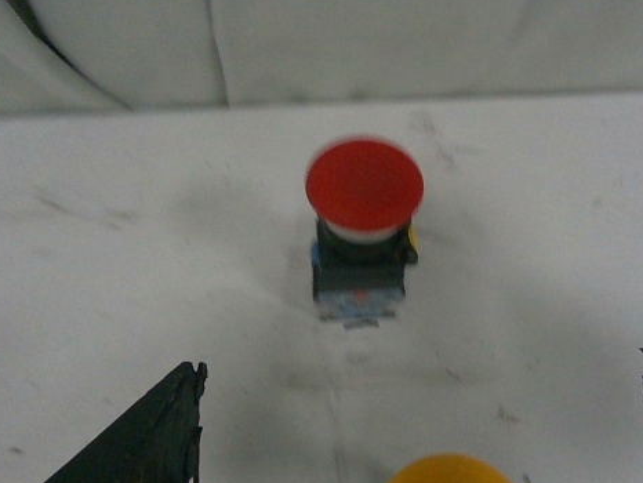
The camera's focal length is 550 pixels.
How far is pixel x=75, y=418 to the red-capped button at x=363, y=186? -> approximately 13.8 centimetres
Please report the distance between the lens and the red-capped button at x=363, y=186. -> approximately 17.4 centimetres
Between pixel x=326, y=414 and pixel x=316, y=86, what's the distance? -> approximately 16.4 centimetres
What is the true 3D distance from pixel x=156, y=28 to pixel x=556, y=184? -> approximately 20.2 centimetres
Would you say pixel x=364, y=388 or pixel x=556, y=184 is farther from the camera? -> pixel x=556, y=184
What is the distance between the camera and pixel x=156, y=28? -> approximately 24.2 centimetres
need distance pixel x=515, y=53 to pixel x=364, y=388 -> approximately 18.0 centimetres
